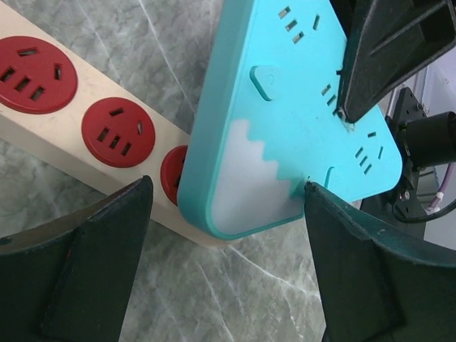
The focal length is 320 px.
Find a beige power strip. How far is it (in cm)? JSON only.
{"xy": [50, 137], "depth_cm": 13.7}
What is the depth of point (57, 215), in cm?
15.9
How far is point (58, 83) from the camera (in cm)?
14.2
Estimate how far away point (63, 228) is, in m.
0.086
